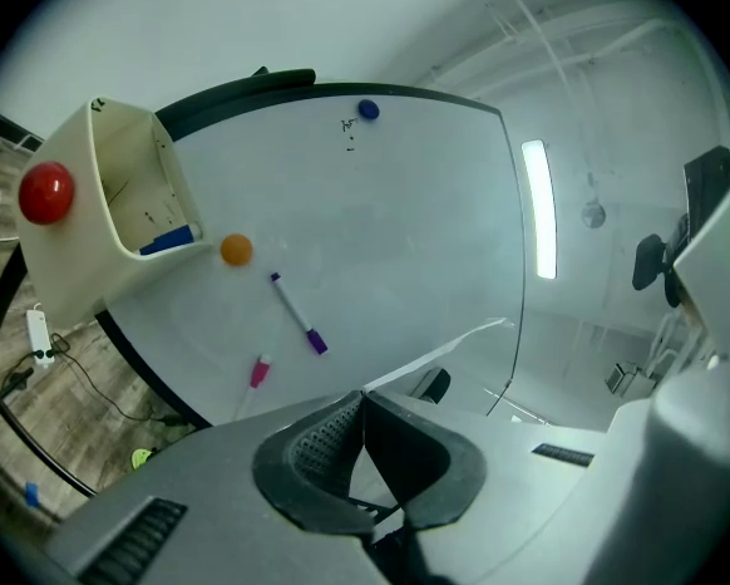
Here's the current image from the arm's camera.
the sheet at (450, 352) distance from lens:
390 millimeters
the point at (281, 279) z distance from camera:
192 millimeters
the point at (511, 249) depth:
475 millimeters
